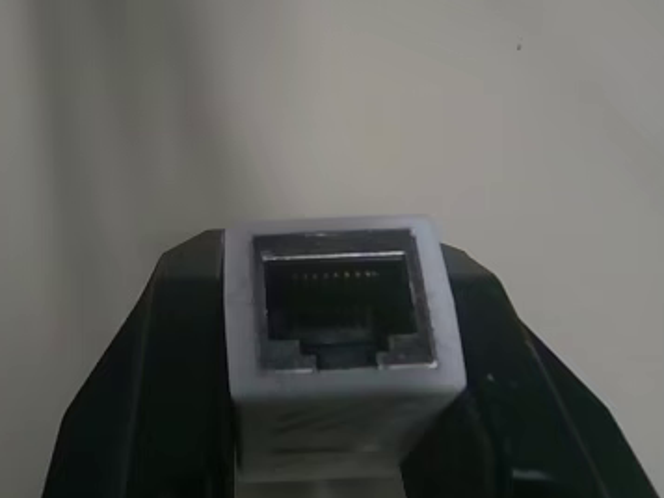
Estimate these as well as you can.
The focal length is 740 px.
Measured from the camera, the closer of the surface at column 294, row 149 and the surface at column 607, row 419 is the surface at column 607, row 419.
Between the surface at column 296, row 30 and the surface at column 333, row 300, the one lying at greater depth is the surface at column 296, row 30.
The z-distance from the camera to the surface at column 25, row 171 is 4 inches.
The distance separating the surface at column 294, row 149 and the surface at column 607, row 419 is roughly 2 inches.
The distance from the camera to the surface at column 298, row 461 is 3 inches.
